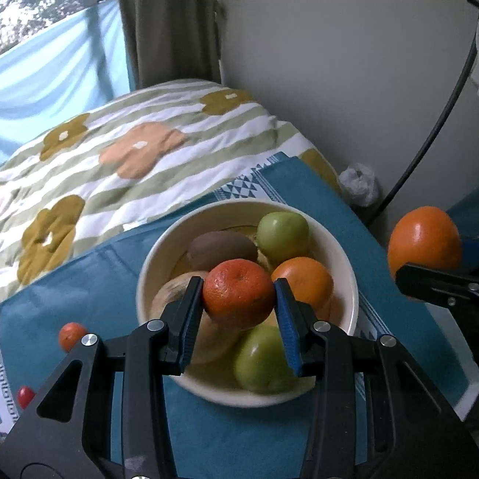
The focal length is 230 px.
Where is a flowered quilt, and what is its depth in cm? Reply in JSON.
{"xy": [127, 162], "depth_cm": 60.6}
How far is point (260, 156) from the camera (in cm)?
61.2
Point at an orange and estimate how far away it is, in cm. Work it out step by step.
Location: (237, 290)
Edges: (203, 301), (273, 287)
Apparent size = sqrt((273 - 203)**2 + (301 - 287)**2) = 71 px
Physical size ~ 3.4 cm
Distance = focal length * physical size / apparent size = 230 * 3.4 / 71 = 11.0 cm
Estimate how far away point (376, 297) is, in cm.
20.9
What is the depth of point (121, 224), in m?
0.487
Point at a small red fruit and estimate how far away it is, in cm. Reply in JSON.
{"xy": [72, 331], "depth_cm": 15.5}
